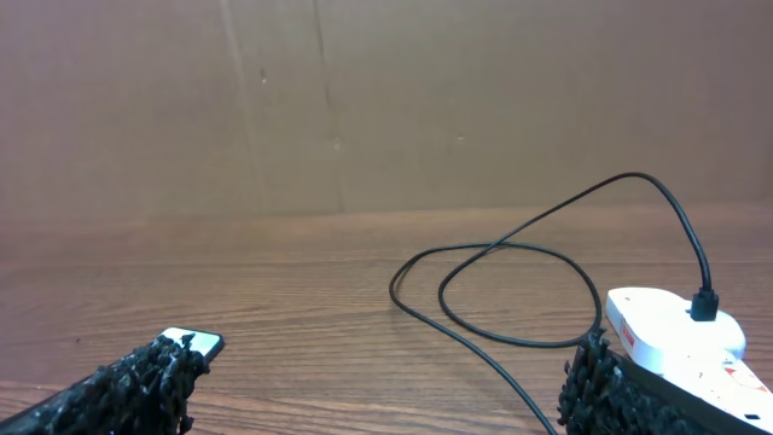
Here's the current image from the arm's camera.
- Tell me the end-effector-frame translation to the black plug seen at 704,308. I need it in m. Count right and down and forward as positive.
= [0.220, 0.098, 0.146]
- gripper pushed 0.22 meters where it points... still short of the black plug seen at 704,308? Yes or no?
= No
